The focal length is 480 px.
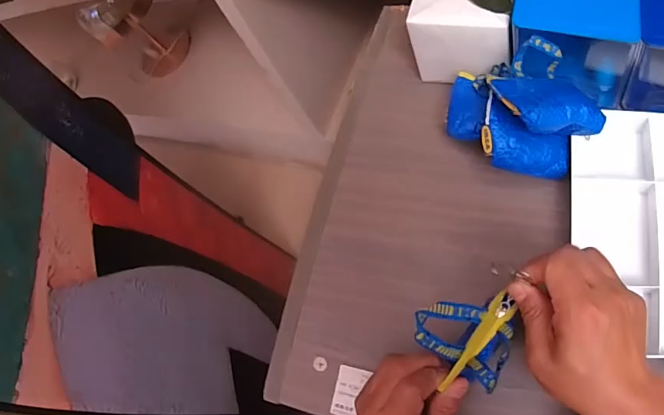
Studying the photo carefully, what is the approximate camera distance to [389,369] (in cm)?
35.0

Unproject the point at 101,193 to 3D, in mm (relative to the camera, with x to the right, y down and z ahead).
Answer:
(-299, -14, 558)

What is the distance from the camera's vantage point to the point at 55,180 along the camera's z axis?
0.479m

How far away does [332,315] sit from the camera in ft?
1.502

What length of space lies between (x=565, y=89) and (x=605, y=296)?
201 mm

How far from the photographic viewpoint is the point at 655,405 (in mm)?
241

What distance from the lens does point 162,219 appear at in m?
0.685

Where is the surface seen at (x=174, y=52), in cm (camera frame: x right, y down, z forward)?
(-53.3, -48.1, 142.7)

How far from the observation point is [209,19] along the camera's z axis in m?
1.447

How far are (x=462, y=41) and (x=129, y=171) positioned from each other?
18.87 inches

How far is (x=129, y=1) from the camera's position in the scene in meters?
1.202

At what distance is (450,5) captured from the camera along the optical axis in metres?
0.423

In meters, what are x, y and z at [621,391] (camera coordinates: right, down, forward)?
(0.178, 0.123, 0.247)

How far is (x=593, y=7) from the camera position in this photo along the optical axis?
0.358 m

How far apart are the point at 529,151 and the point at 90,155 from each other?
524mm
